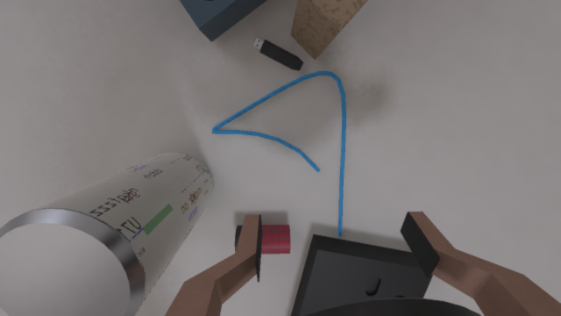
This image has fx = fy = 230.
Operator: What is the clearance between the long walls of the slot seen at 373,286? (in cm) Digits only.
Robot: 1.1
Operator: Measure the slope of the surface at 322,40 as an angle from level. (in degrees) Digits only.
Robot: 90
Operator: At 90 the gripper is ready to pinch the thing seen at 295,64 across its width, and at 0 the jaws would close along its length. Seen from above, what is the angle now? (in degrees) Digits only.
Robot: 27
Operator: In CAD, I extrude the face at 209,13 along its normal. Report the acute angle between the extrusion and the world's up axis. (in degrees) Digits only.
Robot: 1
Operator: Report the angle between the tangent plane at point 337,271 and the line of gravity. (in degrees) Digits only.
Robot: 90
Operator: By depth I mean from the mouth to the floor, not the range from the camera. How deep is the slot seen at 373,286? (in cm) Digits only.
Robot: 0.4
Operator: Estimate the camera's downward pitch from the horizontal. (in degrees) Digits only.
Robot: 77
